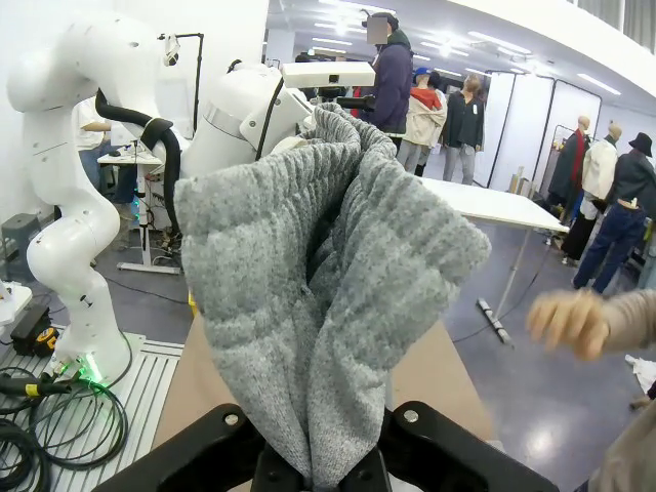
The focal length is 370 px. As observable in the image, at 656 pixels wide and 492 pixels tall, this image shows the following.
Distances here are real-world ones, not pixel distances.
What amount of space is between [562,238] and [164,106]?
409.8 centimetres

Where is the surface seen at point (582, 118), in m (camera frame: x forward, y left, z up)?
(3.081, -2.684, 1.462)

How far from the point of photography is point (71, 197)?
601mm

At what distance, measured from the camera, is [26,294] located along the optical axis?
81.9cm

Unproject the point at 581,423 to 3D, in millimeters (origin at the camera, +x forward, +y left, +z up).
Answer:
(1577, -1409, -928)

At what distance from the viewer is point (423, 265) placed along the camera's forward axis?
80 millimetres

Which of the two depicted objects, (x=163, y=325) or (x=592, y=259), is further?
(x=592, y=259)

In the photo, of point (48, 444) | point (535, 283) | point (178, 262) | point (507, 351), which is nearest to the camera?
point (48, 444)

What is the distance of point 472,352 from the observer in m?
2.103

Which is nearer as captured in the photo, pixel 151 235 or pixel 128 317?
pixel 128 317

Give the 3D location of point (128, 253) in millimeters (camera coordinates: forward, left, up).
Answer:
(2580, 1534, 25)

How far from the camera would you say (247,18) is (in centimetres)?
317.2

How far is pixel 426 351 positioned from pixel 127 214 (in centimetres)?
286.9

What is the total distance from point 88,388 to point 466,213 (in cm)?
172.4

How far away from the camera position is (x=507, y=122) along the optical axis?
16.444 ft

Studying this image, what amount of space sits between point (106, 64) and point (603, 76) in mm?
5499

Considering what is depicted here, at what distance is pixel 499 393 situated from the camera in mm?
1803

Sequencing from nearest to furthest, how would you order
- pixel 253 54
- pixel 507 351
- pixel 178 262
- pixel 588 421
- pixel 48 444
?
pixel 48 444
pixel 588 421
pixel 507 351
pixel 178 262
pixel 253 54

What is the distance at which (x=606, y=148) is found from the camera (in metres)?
2.707

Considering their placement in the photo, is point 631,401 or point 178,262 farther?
point 178,262

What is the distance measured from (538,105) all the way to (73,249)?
5.542 metres

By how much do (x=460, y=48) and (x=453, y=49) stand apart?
16.2 centimetres

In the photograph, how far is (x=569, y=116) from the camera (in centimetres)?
405.3
